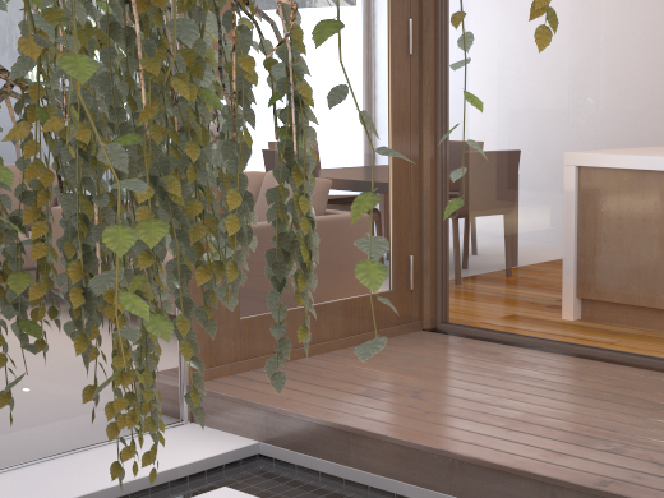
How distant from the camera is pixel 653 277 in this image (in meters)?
3.93

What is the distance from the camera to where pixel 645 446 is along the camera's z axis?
3.06 meters

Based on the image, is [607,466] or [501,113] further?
[501,113]

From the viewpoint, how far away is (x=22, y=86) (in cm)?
155

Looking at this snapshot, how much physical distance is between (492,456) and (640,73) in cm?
160

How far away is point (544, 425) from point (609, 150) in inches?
47.7

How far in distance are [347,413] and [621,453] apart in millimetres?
985

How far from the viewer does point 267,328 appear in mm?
4355

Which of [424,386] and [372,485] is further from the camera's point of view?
[424,386]

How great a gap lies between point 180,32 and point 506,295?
11.4 feet

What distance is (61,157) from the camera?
1.64 metres

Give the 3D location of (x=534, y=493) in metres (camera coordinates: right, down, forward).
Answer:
(0.54, 0.68, 2.96)

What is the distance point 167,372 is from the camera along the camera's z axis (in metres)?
4.13

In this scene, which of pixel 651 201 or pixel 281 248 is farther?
pixel 651 201

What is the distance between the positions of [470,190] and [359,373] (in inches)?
37.3

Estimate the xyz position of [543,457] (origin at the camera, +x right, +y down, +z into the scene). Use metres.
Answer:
(0.58, 0.60, 3.06)

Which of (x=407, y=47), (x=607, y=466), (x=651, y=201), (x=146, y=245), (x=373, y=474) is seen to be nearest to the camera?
(x=146, y=245)

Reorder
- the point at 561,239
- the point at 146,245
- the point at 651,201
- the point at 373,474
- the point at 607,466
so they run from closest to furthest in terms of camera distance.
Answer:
the point at 146,245 < the point at 607,466 < the point at 373,474 < the point at 651,201 < the point at 561,239

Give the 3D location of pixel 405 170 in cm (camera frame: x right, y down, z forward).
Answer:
(29, -33, 469)

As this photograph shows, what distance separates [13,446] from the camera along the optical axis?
3.85m

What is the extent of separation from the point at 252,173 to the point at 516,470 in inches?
68.0

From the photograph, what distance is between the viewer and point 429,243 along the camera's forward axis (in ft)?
15.7

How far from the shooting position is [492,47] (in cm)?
445
